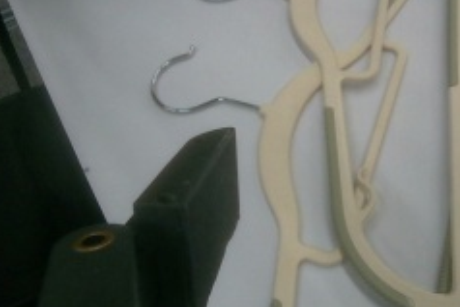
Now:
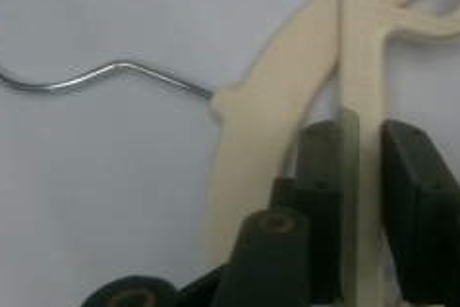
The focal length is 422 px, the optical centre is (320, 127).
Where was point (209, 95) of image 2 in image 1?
[258, 108]
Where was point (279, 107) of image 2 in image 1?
[289, 109]
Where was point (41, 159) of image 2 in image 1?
[182, 138]
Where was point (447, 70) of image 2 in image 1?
[361, 93]
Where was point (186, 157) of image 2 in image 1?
[248, 133]
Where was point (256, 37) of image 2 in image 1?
[278, 87]
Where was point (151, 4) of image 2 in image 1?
[232, 77]
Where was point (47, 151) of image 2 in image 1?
[184, 135]
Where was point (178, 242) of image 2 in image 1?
[245, 166]
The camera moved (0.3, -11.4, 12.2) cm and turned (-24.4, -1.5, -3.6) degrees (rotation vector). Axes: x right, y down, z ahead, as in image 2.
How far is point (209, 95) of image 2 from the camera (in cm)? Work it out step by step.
Same point in image 1: (258, 108)
Lens distortion: small
With the camera's turn undone = (258, 108) rotated by (24.4, 1.5, 3.6) degrees = (270, -91)
Disparity in y = -91 - 95 = -186 px
Pixels from centre = -91 - 127 = -218 px
Depth = (focal length * move down - pixels from centre * move ahead) / disparity = (422 * (-11.4) - (-218) * 12.2) / (-186) = (-4810.8 - (-2659.6)) / (-186) = -2151.2 / (-186) = 11.6 cm
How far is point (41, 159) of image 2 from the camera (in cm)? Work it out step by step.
Same point in image 1: (182, 138)
Lens distortion: small
With the camera's turn undone = (182, 138) rotated by (24.4, 1.5, 3.6) degrees = (188, -60)
Disparity in y = -60 - 159 = -219 px
Pixels from centre = -60 - 127 = -187 px
Depth = (focal length * move down - pixels from centre * move ahead) / disparity = (422 * (-11.4) - (-187) * 12.2) / (-219) = (-4810.8 - (-2281.4)) / (-219) = -2529.4 / (-219) = 11.5 cm
